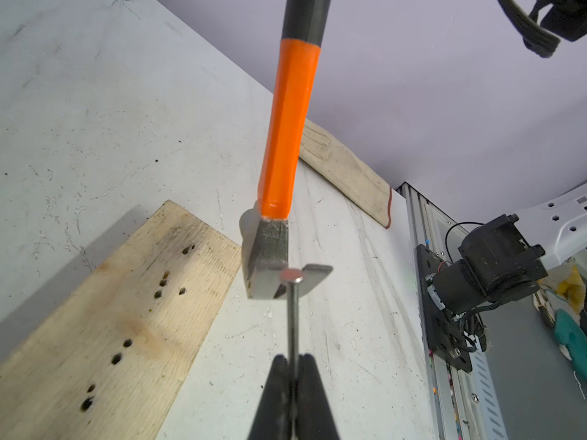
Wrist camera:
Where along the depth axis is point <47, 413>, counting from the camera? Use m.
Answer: Roughly 0.13 metres
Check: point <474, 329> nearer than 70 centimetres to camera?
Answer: Yes
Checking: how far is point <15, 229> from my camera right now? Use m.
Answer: Roughly 0.20 metres
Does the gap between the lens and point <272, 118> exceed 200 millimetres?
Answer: No
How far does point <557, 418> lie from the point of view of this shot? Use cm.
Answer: Roughly 44 centimetres
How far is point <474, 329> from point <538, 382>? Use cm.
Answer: Roughly 15 centimetres
